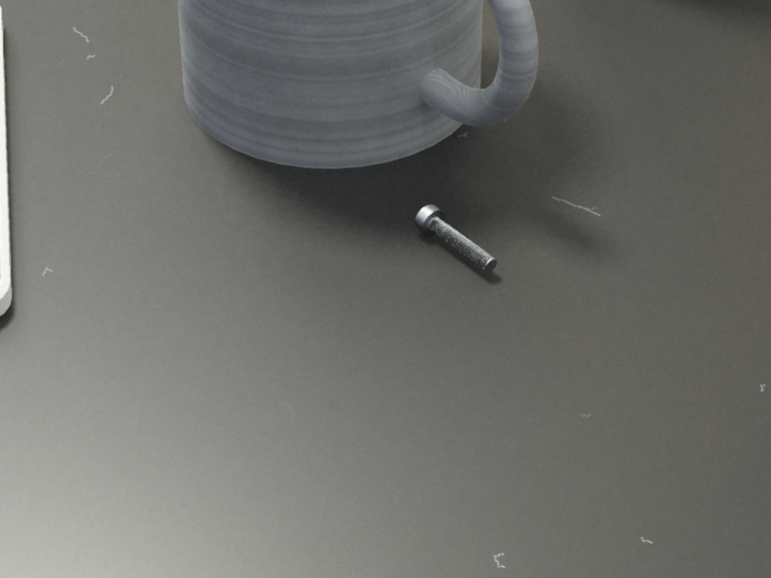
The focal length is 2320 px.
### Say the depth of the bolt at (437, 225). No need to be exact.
It's about 60 cm away.

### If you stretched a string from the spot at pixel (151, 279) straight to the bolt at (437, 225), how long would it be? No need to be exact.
roughly 7 cm

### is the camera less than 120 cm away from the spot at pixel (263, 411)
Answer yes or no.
yes

